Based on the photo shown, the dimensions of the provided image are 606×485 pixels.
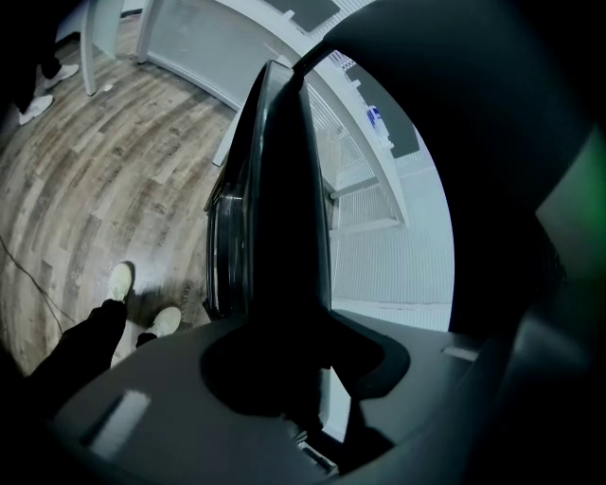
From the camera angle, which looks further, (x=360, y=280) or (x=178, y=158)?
(x=360, y=280)

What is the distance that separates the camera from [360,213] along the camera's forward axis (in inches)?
54.13

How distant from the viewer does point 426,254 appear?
80.4 cm

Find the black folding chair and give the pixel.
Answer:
(279, 188)

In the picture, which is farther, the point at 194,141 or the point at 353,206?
the point at 353,206

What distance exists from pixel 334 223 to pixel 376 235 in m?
0.507

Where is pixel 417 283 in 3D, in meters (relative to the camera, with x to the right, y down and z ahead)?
(0.786, 0.298, 0.787)

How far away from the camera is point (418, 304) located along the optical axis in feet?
2.400

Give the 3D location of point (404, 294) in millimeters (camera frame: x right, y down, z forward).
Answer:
(714, 375, 820)

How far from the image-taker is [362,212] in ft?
4.463

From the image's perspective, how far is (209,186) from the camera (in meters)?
0.704

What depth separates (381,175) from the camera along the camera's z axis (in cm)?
61.1

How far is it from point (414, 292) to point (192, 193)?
58.09 inches

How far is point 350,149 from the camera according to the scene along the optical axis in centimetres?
114.3

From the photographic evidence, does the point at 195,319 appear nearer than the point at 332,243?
Yes

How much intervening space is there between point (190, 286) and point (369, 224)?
4.172ft

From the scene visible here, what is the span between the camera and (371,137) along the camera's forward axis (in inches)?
18.02

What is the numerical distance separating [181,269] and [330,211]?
1.428 metres
